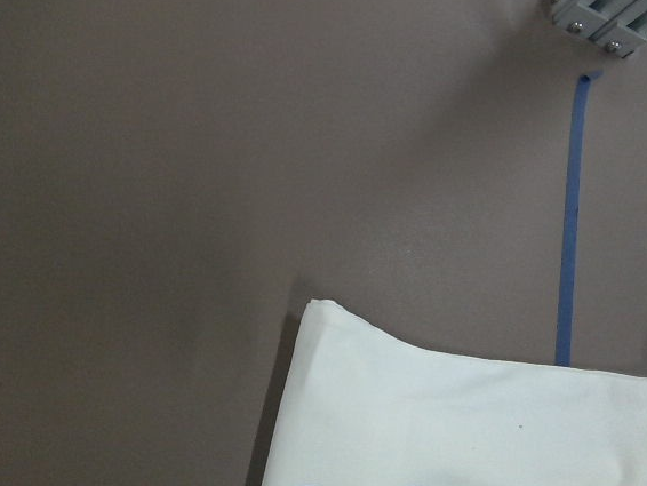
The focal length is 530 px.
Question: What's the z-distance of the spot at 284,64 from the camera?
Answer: 29.2 cm

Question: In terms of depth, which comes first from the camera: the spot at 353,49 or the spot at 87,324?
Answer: The spot at 87,324

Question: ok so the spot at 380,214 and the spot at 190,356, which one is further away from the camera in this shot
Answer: The spot at 380,214

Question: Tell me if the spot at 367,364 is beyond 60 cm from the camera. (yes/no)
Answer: No

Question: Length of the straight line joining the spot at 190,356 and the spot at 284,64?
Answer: 16.3 cm

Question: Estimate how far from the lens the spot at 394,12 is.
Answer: 32.8 cm

